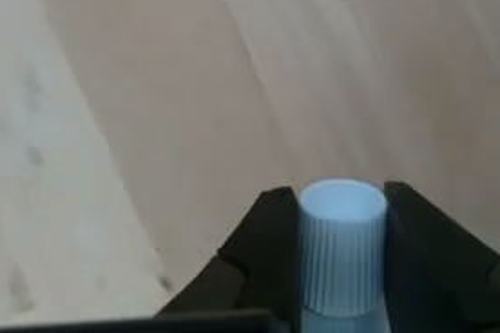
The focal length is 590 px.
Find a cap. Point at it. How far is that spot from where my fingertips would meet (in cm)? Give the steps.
Where the fingertips would meet: pixel (341, 204), depth ≈ 11.0 cm
Cap: pixel (341, 203), depth ≈ 9.8 cm
Ahead = object depth − fingertip depth = 9.8 − 11.0 = -1.2 cm
Right of the fingertips ≈ -0.1 cm
Down from the fingertips ≈ -0.2 cm
Distance = √(ahead² + right² + down²) = √((-1.2)² + (-0.1)² + (-0.2)²) = 1.2 cm
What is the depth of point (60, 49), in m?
0.148
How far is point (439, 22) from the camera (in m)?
0.118
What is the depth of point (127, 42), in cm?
14.2
